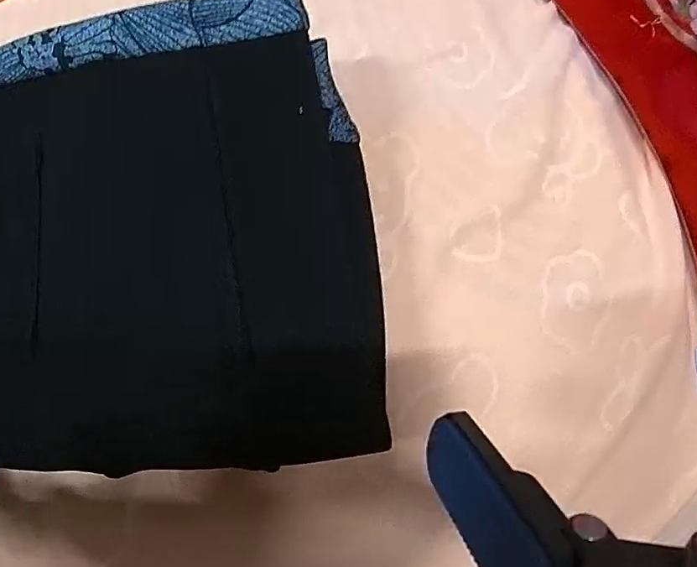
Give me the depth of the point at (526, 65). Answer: 28.5 centimetres
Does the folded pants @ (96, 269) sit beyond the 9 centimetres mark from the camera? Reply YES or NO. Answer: YES
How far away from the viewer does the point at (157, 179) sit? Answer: 17.4 centimetres
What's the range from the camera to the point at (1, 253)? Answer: 16.0 centimetres
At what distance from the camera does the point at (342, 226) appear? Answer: 19.3 centimetres
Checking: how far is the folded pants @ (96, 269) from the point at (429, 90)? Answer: 20.6 centimetres
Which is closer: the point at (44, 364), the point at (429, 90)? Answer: the point at (44, 364)
